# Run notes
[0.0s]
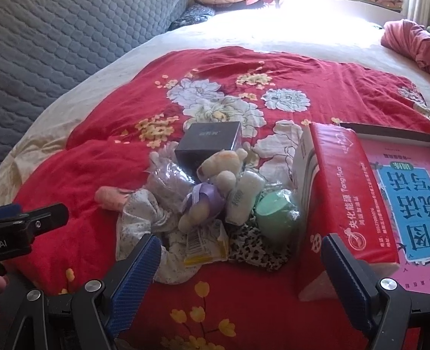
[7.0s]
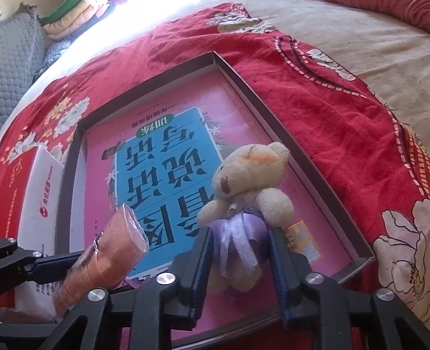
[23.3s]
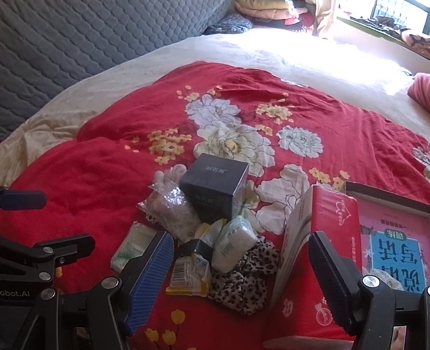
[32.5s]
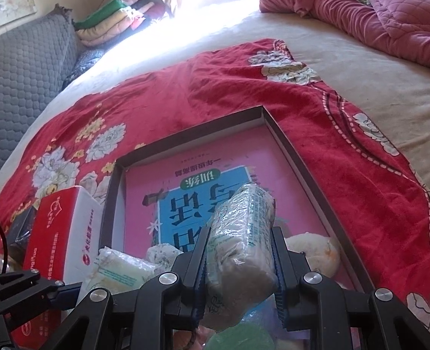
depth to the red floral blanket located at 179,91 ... 48.3 cm.
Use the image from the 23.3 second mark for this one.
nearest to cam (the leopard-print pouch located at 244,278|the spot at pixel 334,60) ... The leopard-print pouch located at 244,278.
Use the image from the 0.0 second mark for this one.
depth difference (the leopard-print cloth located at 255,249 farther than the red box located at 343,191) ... 3.8 cm.
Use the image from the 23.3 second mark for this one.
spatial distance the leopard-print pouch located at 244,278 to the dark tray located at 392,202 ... 30.2 cm.
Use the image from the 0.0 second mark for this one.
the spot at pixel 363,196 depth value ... 17.8 cm.
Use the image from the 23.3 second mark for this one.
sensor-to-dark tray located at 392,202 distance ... 33.0 cm.
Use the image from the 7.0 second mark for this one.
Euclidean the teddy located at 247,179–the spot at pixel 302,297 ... 7.8 cm.
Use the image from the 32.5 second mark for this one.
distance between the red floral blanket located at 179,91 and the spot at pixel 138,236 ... 33.7 cm.
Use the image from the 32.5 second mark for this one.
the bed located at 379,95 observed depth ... 29.6 cm.
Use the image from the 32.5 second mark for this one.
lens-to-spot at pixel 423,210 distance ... 15.5 cm.
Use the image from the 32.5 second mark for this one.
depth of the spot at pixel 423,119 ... 23.4 cm.
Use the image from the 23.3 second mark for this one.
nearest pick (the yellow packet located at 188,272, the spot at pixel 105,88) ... The yellow packet located at 188,272.
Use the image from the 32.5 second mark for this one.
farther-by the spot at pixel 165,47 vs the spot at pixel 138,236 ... 60.4 cm.
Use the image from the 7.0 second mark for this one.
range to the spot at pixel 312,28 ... 32.8 cm.
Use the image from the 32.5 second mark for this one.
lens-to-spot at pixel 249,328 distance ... 12.4 cm.
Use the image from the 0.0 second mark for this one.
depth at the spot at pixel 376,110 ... 41.1 cm.
